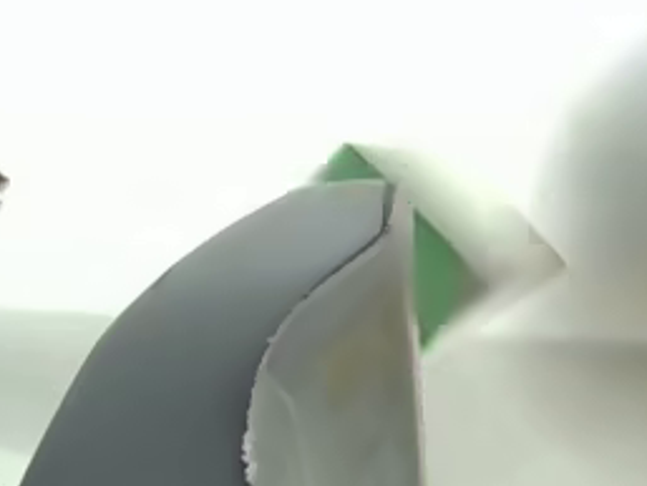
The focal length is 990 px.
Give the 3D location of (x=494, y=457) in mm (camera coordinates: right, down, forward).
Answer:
(47, 59, 266)

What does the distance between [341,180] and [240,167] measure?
2.8 cm

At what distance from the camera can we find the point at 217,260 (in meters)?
0.102

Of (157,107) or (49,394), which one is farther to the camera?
(49,394)

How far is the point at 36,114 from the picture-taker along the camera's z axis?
25.1 centimetres

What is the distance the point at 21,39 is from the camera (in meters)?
0.241

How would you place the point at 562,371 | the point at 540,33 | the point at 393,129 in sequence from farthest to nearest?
the point at 562,371 > the point at 393,129 > the point at 540,33

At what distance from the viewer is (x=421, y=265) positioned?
0.788 feet

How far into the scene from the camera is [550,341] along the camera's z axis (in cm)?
24.1

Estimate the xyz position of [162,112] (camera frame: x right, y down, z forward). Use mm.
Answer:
(-38, -31, 239)

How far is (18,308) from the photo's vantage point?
0.288m

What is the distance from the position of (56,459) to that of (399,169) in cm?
15.6

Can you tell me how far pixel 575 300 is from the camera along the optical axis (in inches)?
9.17

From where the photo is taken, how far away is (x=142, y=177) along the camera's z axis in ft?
0.824

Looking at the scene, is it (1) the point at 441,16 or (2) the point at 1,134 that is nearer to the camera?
(1) the point at 441,16

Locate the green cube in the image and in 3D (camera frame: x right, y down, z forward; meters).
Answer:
[436, 263], at (0.028, 0.005, 0.238)

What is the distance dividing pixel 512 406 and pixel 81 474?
19.0 cm

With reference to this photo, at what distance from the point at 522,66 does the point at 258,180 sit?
71 millimetres
